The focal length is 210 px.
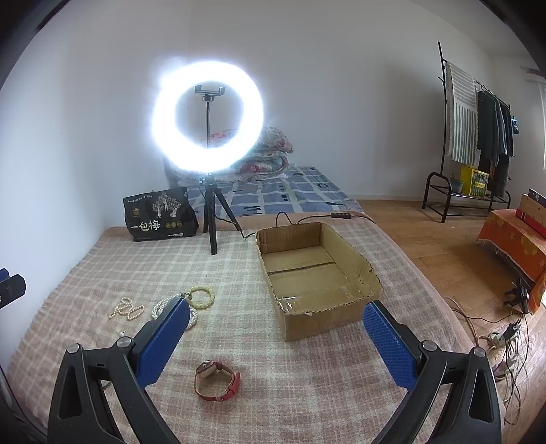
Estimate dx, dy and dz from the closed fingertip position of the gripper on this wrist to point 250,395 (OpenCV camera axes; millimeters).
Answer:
(-31, 162, 80)

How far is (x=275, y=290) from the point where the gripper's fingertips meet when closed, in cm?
25.7

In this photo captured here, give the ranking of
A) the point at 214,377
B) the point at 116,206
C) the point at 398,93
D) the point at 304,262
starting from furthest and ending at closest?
the point at 398,93 → the point at 116,206 → the point at 304,262 → the point at 214,377

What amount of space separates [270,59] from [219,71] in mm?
1368

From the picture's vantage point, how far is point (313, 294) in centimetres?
36.0

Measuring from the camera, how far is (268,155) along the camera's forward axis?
116.4 centimetres

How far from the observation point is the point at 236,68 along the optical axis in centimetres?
34.7

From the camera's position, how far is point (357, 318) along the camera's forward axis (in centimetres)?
29.3

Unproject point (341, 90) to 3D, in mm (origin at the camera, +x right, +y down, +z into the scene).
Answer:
(541, -1200, 1352)

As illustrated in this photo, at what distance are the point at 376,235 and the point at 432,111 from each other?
6.412ft

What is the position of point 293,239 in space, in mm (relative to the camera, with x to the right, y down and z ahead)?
(45, 6, 495)

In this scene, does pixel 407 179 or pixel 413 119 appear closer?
pixel 413 119

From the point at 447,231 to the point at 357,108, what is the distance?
48.59 inches

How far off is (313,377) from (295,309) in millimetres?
125

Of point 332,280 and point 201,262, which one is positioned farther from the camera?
point 201,262

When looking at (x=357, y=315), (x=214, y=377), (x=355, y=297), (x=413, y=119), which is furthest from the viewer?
(x=413, y=119)

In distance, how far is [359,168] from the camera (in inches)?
66.14

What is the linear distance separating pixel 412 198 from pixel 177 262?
7.109ft

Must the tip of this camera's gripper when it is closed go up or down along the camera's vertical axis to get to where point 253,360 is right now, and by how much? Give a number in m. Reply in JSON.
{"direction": "down", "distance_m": 0.135}

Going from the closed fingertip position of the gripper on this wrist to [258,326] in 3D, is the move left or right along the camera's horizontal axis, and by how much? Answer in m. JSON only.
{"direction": "left", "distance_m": 0.026}

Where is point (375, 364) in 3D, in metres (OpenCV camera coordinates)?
(0.142, 0.178, 0.231)

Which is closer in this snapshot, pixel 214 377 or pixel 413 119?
pixel 214 377

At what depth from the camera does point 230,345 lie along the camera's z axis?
278 millimetres

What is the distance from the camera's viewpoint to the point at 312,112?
145.3 cm

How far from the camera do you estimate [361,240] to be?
530 millimetres

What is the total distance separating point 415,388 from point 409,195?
88.36 inches

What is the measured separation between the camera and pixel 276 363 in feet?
0.829
